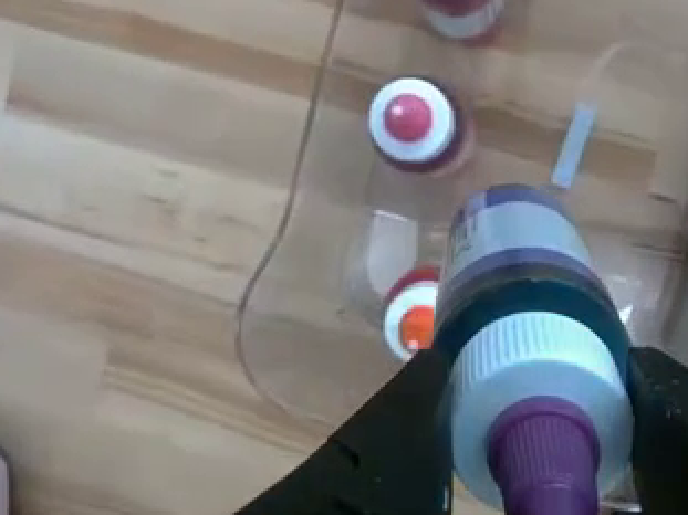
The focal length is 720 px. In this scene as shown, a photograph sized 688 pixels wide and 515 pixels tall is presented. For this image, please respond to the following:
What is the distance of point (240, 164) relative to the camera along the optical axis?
35.4cm

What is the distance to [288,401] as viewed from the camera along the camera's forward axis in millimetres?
359

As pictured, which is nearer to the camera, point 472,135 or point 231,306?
point 472,135

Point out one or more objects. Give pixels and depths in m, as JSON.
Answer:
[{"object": "purple-capped squeeze bottle", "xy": [514, 332], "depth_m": 0.096}]

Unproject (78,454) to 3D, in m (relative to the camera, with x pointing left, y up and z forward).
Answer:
(0.129, -0.098, 0.388)

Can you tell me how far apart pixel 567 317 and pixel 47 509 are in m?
0.365

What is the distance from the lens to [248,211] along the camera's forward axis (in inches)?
13.97

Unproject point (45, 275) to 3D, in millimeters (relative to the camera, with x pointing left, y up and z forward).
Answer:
(143, -9, 383)

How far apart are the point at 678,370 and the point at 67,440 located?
357 mm

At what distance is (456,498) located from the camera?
0.351 meters

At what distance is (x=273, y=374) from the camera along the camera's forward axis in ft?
1.179

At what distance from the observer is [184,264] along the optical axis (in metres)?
0.365

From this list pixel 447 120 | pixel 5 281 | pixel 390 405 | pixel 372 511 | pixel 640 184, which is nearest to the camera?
pixel 372 511

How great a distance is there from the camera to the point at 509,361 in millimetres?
92

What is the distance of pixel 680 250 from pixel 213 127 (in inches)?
8.92

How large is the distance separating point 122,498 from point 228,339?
0.100 meters

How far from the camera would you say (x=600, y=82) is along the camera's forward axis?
31.2 centimetres

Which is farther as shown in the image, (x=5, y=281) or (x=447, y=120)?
(x=5, y=281)
